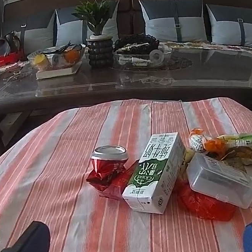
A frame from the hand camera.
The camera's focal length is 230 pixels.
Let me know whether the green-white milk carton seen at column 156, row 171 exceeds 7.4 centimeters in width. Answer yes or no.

no

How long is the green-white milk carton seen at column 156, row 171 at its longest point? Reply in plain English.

Around 12.8 centimeters long.

